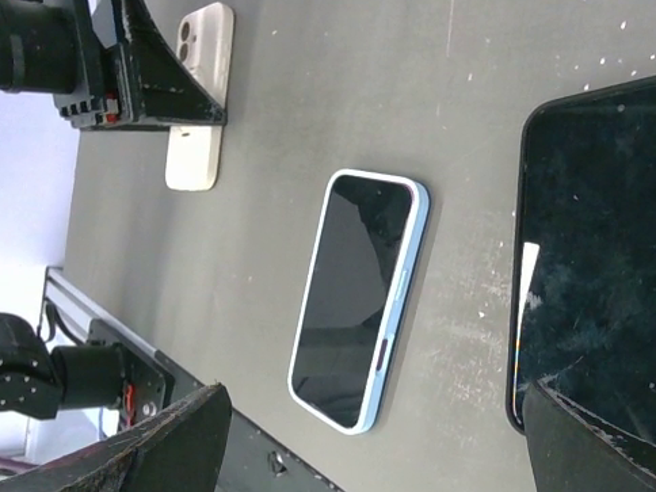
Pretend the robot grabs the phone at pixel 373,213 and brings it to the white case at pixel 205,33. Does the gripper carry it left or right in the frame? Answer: Left.
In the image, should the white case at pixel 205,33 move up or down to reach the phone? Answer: Down.
